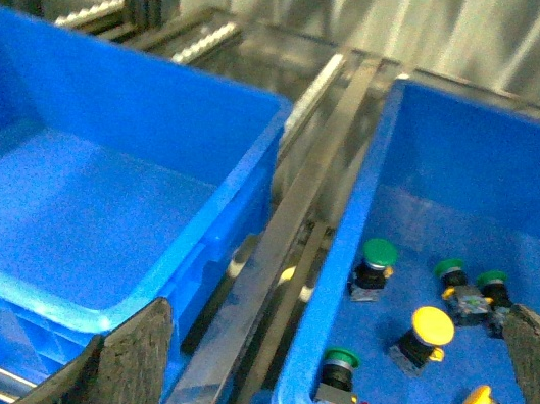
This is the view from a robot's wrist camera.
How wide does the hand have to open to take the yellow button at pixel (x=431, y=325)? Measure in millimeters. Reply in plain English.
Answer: The true width of the yellow button at pixel (x=431, y=325) is 42 mm.
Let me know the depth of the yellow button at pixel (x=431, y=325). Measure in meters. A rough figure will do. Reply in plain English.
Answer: The estimated depth of the yellow button at pixel (x=431, y=325) from the camera is 0.39 m.
